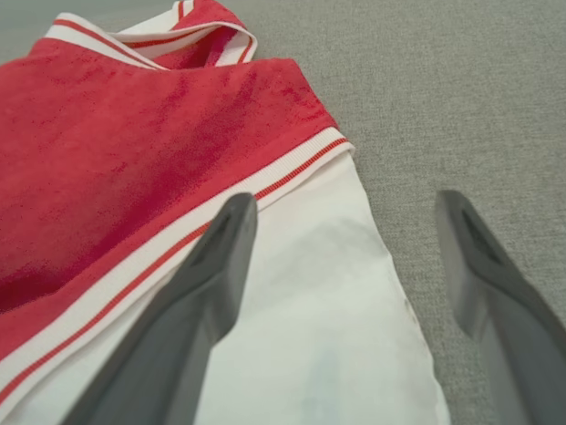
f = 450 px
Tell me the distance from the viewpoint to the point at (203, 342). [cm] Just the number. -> 8.2
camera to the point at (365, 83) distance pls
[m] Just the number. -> 0.234
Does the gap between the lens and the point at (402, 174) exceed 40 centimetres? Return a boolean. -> False
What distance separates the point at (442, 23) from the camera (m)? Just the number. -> 0.262
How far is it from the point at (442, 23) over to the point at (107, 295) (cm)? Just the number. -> 23.5
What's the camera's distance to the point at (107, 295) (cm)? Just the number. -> 17.2
